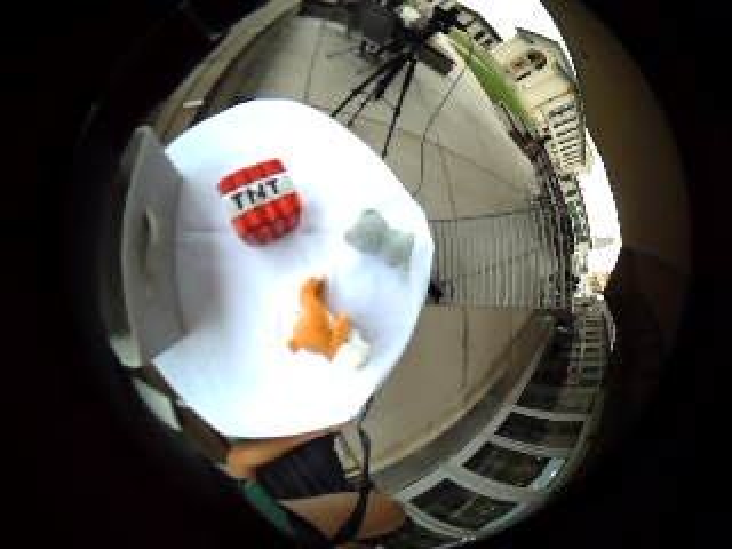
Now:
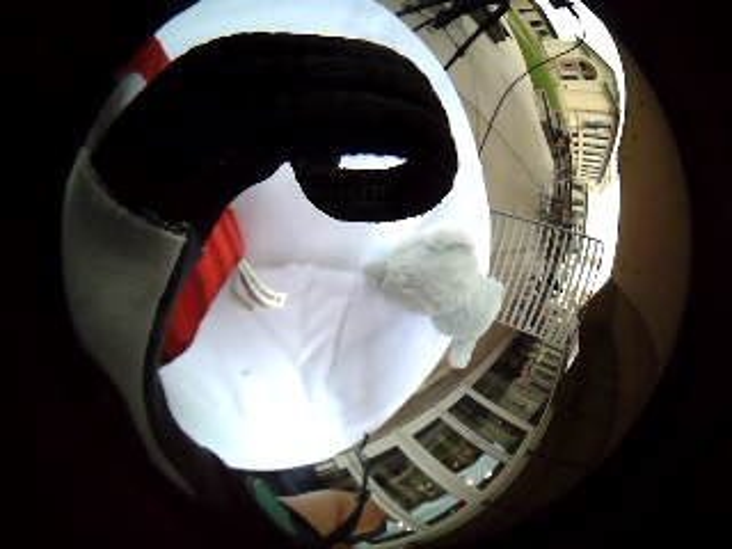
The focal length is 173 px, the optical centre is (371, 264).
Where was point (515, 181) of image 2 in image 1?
[498, 196]
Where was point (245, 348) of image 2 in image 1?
[294, 281]
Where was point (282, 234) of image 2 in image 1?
[311, 234]
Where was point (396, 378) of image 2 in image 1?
[380, 320]
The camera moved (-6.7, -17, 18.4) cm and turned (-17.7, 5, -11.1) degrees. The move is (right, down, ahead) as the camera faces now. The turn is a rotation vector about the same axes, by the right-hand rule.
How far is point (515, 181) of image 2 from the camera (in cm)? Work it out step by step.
Match in image 1: (498, 196)
Lens distortion: too large to triangulate
Depth ~ 227.8 cm
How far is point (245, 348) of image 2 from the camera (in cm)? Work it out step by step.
Match in image 1: (294, 281)
Lens distortion: too large to triangulate
Depth ~ 11.9 cm
